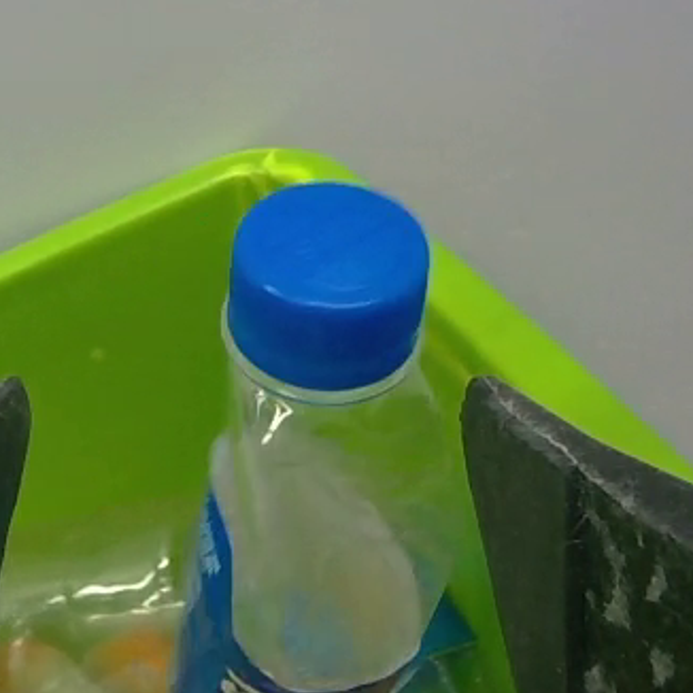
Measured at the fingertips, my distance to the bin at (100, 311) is 19.2cm.
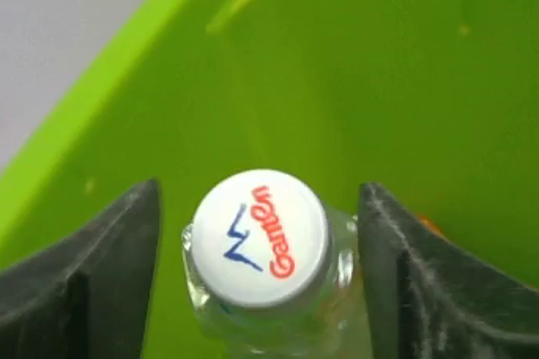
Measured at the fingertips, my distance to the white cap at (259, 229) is 1.0cm.
